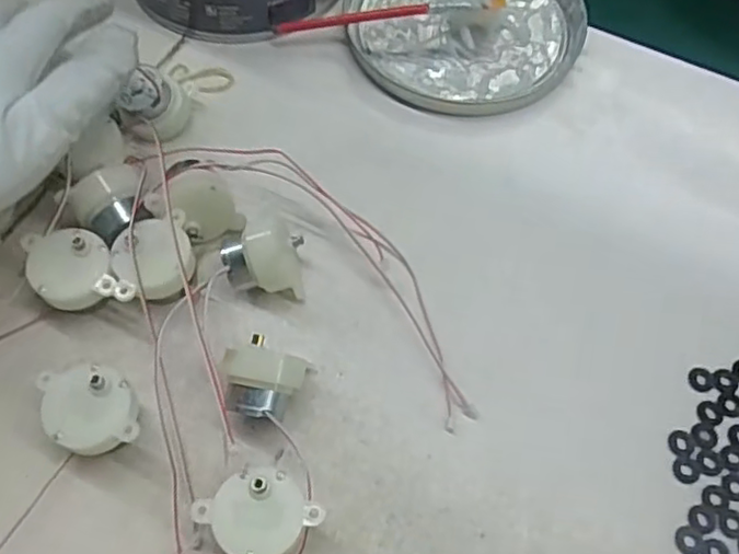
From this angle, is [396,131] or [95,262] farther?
[396,131]

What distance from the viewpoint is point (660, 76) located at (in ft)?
1.188

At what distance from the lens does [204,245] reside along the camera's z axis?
311 mm

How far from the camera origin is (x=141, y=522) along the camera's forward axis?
0.259 meters

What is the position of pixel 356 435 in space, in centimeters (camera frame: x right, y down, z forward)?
(-0.5, 6.3, 27.7)

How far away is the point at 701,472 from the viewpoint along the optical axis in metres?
0.270

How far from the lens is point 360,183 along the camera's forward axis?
0.326 metres

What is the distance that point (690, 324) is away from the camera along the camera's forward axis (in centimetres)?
29.7

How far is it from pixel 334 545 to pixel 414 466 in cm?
4.2

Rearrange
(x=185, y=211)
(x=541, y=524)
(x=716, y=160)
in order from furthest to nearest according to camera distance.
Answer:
1. (x=716, y=160)
2. (x=185, y=211)
3. (x=541, y=524)

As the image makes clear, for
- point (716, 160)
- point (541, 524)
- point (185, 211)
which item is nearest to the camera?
point (541, 524)

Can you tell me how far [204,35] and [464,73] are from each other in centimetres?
14.4

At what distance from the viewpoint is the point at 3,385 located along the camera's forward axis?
11.12 inches

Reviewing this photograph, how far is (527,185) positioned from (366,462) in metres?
0.153

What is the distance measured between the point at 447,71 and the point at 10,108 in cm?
21.2

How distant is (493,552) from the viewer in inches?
10.13

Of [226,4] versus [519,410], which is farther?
[226,4]

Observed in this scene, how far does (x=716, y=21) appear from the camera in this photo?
0.431 m

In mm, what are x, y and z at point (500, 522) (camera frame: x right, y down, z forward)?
(50, 93, 262)

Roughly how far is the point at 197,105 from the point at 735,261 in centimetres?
27.0

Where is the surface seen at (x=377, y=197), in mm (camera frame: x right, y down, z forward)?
(4, -37, 323)

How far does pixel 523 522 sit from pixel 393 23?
26.7 cm

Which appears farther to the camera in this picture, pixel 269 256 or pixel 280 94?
pixel 280 94
